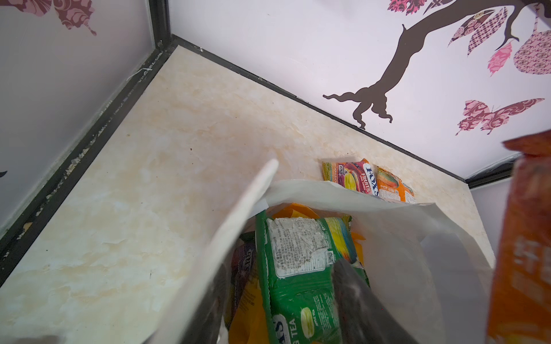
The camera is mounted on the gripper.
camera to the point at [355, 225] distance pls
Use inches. 11.1 inches
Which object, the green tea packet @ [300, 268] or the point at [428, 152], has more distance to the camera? The point at [428, 152]
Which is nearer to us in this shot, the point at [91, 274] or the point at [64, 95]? The point at [91, 274]
